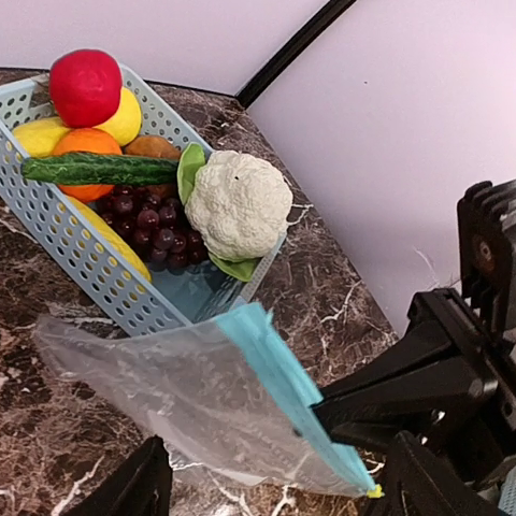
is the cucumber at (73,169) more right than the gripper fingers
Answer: no
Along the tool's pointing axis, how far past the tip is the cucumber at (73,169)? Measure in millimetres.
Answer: 182mm
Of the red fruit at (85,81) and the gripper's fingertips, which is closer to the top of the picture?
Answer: the red fruit at (85,81)
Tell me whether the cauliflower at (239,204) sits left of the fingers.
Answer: yes
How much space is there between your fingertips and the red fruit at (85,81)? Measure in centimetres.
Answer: 31.6cm
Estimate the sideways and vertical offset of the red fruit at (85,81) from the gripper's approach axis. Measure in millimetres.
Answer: left by 164mm, then up by 120mm
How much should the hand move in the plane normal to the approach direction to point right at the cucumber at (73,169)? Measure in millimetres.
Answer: left by 148mm, then up by 51mm
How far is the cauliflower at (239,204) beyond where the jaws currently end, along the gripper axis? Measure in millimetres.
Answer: 263mm
